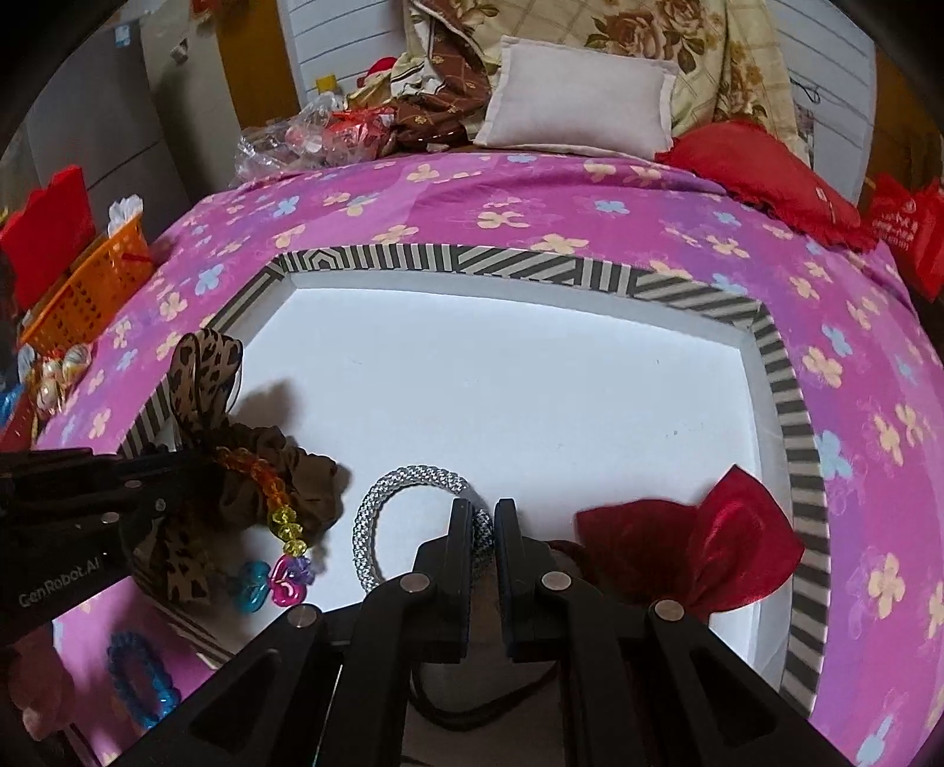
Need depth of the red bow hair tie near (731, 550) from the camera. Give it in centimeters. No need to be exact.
9 centimeters.
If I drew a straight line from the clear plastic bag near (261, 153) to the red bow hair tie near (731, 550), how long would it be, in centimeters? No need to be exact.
101 centimeters.
